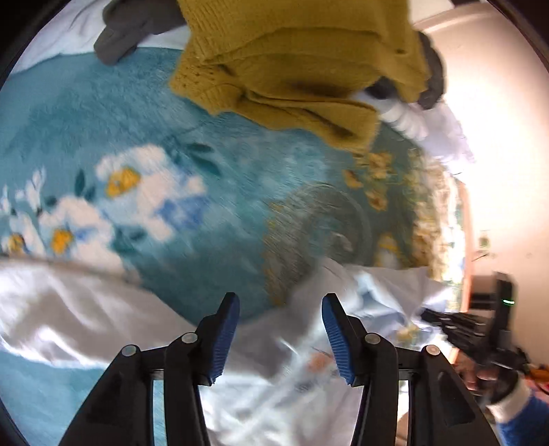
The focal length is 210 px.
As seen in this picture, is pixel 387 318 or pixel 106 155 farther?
pixel 387 318

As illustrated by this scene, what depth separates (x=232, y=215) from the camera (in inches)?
7.25

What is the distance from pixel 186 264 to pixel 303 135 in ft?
0.603

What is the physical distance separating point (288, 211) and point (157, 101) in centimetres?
17.1

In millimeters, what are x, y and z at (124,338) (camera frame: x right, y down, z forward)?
(-125, 92, 124)

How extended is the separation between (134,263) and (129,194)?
0.181 ft

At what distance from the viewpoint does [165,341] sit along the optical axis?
135mm

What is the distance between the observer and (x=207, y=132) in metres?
0.178

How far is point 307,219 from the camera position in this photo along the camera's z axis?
0.221m

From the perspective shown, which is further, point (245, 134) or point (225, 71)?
point (245, 134)

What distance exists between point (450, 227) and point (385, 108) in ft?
1.389

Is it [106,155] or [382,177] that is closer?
[106,155]

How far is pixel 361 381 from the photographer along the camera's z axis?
0.058m

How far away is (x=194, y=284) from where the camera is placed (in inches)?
6.44

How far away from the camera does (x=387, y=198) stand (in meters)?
0.303

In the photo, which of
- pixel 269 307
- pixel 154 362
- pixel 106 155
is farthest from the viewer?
pixel 269 307

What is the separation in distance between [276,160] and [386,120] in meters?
0.254

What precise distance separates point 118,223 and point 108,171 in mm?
46

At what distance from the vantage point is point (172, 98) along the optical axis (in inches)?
6.37

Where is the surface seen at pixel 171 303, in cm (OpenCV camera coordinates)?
(-8.6, 6.6, 15.3)

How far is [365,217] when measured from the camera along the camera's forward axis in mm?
269

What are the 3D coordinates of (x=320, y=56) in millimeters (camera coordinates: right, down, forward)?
(38, -146, 140)

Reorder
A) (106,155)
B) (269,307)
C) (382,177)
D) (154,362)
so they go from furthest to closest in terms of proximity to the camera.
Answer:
(382,177), (269,307), (106,155), (154,362)
